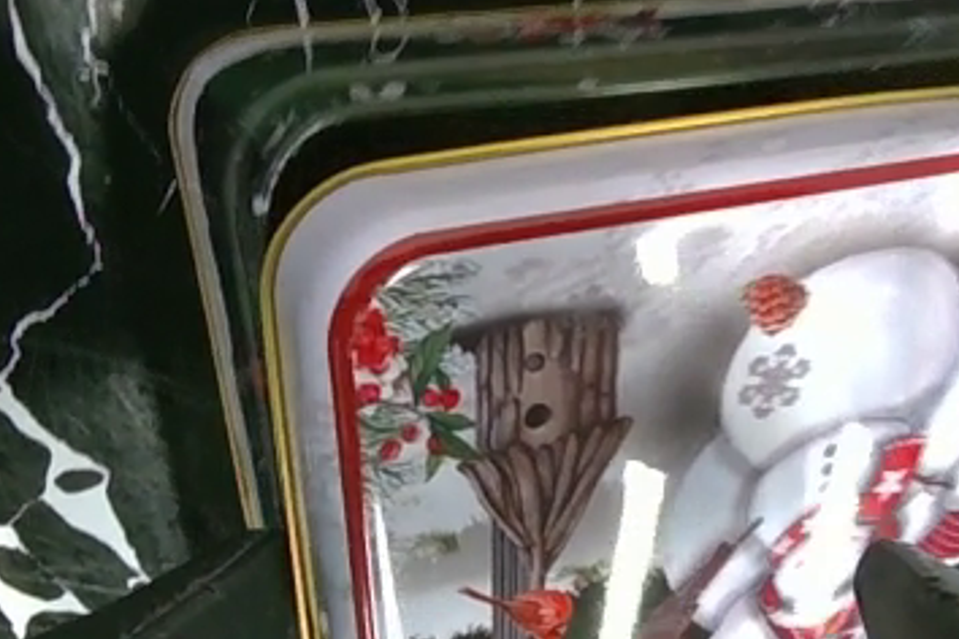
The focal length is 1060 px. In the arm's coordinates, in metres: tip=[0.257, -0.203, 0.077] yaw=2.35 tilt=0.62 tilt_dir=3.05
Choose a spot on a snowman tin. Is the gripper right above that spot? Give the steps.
Snowman tin: pixel (616, 383)
Going straight down, the gripper lands at: (578, 563)
Gap right in the picture ≈ 0.003 m
Gap up in the picture ≈ 0.029 m
Picture right, in the arm's axes = (cos(yaw), sin(yaw)) = (cos(2.35), sin(2.35)) = (-0.703, 0.711)
Picture up, in the arm's axes = (-sin(yaw), cos(yaw)) = (-0.711, -0.703)
Move = gap right * picture right + gap up * picture up = 0.003 * (-0.703, 0.711) + 0.029 * (-0.711, -0.703) = (-0.023, -0.018) m
Goal = tip + move = (0.257, -0.203) + (-0.023, -0.018) = (0.234, -0.221) m
Distance to move = sqrt((-0.023)^2 + (-0.018)^2) = 0.029 m
Lined up (within 0.02 m)? 0.029 >= 0.02, so no
